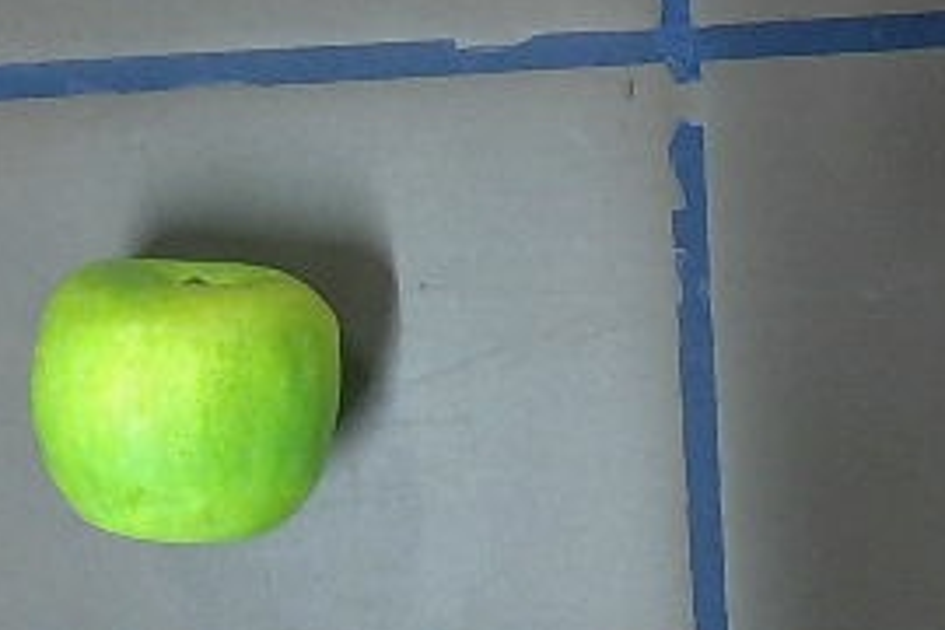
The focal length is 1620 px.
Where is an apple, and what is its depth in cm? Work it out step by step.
Location: (180, 376)
Edge pixels: (33, 400), (337, 400)
Span in pixels = 337 − 33 = 304 px
Actual span ≈ 7.5 cm
Distance = focal length × actual span / span in pixels = 1620 × 7.5 / 304 = 40.0 cm
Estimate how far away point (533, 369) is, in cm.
47.1
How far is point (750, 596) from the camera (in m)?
0.480
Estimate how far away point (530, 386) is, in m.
0.472
